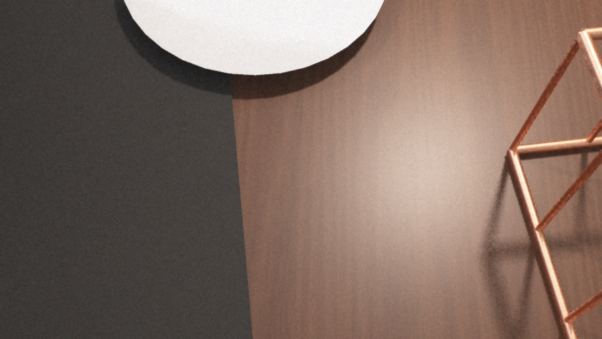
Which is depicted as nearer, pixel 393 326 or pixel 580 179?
pixel 580 179

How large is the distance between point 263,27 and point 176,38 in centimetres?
6.3

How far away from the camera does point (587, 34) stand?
34.1 centimetres

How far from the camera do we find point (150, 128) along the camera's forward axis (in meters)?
0.45

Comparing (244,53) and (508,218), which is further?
(244,53)

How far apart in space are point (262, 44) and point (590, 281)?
263 millimetres

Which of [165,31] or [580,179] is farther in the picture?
[165,31]

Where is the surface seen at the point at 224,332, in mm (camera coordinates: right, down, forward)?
(-44, 94, 392)

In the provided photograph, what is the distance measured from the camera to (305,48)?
47.2cm

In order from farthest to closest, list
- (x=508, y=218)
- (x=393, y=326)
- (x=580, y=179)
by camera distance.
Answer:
(x=508, y=218)
(x=393, y=326)
(x=580, y=179)

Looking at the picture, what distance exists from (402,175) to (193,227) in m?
0.14

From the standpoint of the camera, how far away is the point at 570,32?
0.50m

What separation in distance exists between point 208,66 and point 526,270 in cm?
24.2

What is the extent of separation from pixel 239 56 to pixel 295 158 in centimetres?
8.2

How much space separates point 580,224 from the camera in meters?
0.43

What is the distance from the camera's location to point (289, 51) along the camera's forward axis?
0.47 m

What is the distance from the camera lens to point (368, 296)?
0.41m

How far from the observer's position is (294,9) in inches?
19.65

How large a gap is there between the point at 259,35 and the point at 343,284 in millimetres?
189

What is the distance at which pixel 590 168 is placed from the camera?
1.143 ft

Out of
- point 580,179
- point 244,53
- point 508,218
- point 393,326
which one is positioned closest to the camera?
point 580,179

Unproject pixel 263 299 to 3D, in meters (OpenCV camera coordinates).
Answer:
(-0.022, 0.077, 0.404)

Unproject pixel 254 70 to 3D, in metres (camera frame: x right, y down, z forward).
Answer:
(-0.031, -0.066, 0.459)
